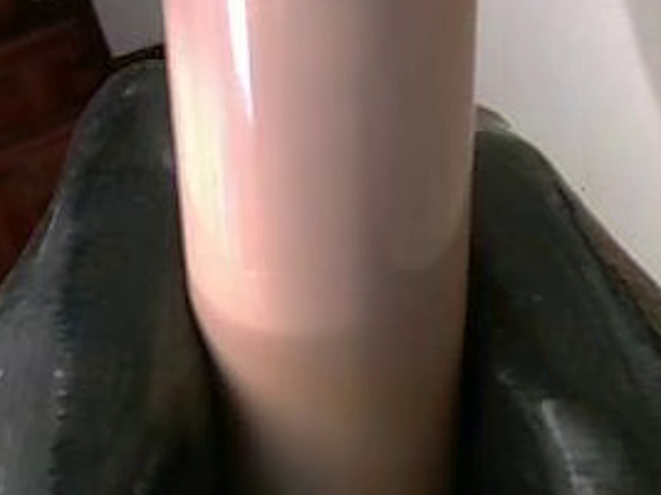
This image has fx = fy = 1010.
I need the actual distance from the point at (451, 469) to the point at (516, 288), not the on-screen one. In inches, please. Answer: 0.5
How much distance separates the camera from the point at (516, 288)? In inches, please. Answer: 2.6
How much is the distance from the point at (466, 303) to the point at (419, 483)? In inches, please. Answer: 0.5
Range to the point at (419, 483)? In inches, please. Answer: 2.6
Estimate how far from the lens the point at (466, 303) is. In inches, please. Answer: 2.6
